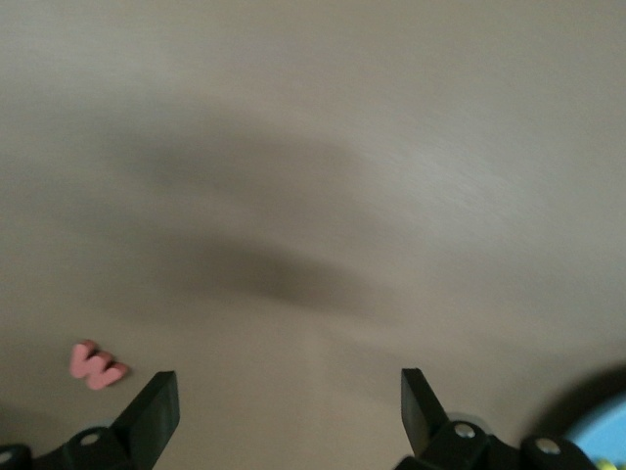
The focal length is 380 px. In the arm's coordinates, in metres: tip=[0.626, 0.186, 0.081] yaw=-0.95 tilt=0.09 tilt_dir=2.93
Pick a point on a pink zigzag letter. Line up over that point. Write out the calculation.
Pink zigzag letter: at (103, 372)
Spot straight below the gripper: (305, 305)
Error right in the image: about -0.139 m
Error up in the image: about -0.046 m
Image right, in the arm's axes = (cos(yaw), sin(yaw)) = (cos(-0.95), sin(-0.95)) = (0.582, -0.813)
Image up, in the arm's axes = (-sin(yaw), cos(yaw)) = (0.813, 0.582)
Move = error right * image right + error up * image up = -0.139 * (0.582, -0.813) + (-0.046) * (0.813, 0.582) = (-0.118, 0.086) m
Goal = tip + move = (0.626, 0.186) + (-0.118, 0.086) = (0.508, 0.272) m
Distance to move = sqrt((-0.118)^2 + 0.086^2) = 0.146 m
Lined up before the move (within 0.02 m)? 0.146 >= 0.02, so no
